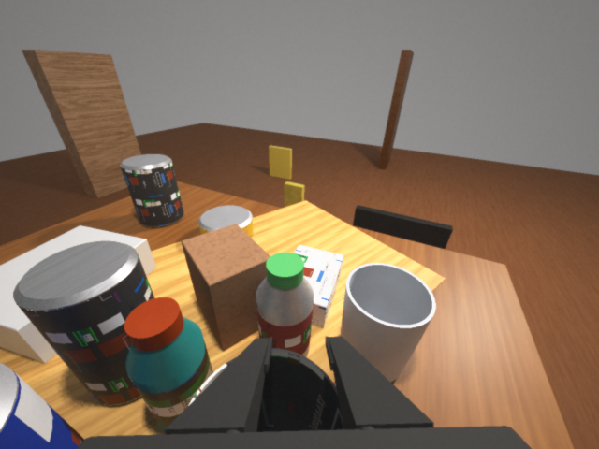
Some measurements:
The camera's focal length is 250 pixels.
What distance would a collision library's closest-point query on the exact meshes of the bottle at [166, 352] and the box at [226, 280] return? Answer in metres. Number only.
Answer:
0.022
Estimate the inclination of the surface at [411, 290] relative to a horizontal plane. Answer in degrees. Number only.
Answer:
88
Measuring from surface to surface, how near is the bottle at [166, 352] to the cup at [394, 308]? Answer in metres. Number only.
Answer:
0.113
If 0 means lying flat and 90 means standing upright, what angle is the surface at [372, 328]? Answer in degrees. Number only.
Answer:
89
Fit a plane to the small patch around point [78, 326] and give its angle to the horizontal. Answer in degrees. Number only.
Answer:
90
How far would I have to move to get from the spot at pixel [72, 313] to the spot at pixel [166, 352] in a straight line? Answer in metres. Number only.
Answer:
0.059
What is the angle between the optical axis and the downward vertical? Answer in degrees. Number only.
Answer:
59
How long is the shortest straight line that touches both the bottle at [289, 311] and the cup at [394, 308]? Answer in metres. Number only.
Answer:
0.027
